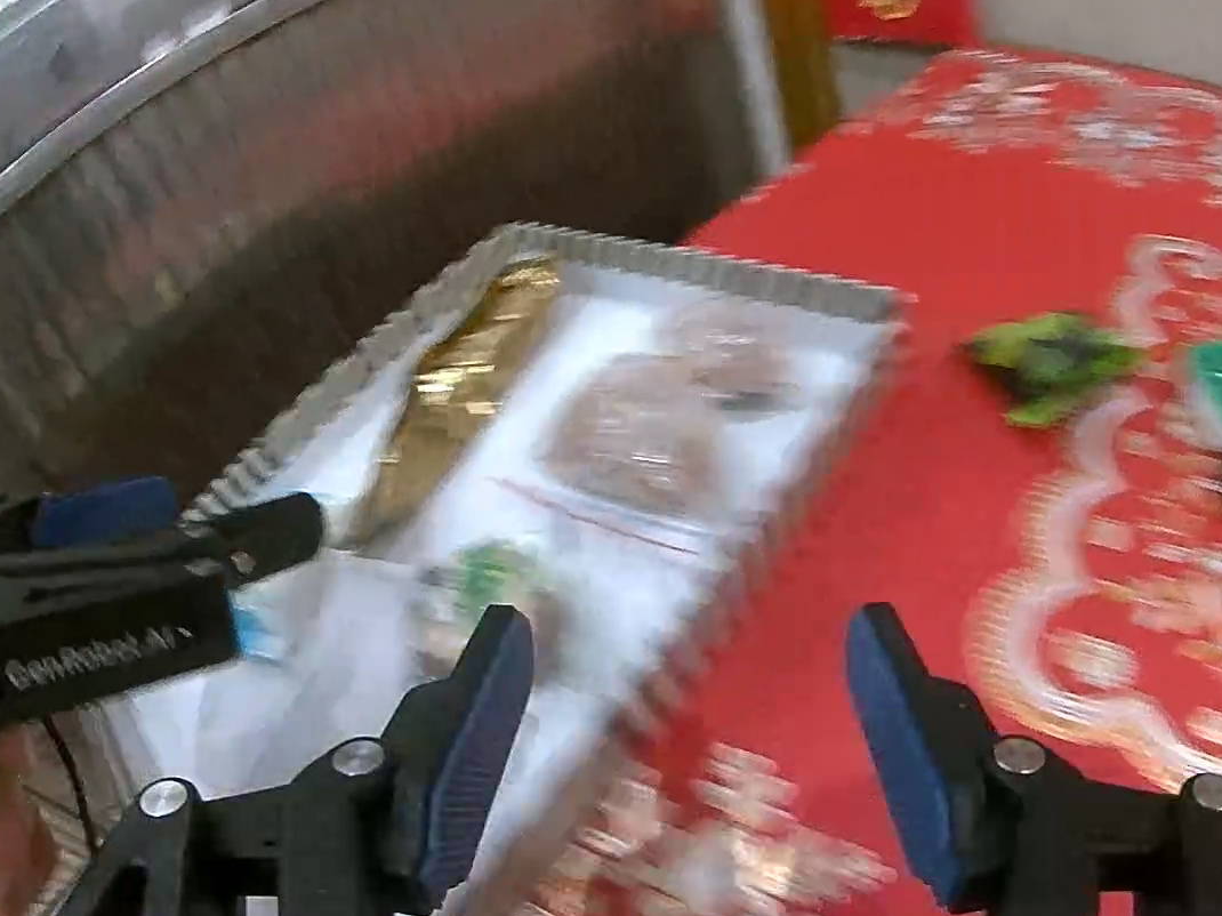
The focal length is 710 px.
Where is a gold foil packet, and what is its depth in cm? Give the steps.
Pixel: (465, 376)
Edge pixels: (412, 380), (486, 424)
Size in the image = √((486 - 412)² + (424 - 380)²) = 86 px
Physical size ≈ 3.8 cm
Distance from the camera = focal length × physical size / size in the image = 710 × 3.8 / 86 = 31.4 cm
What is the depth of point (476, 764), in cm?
7.9
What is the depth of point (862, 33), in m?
0.627
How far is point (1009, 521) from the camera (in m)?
0.215
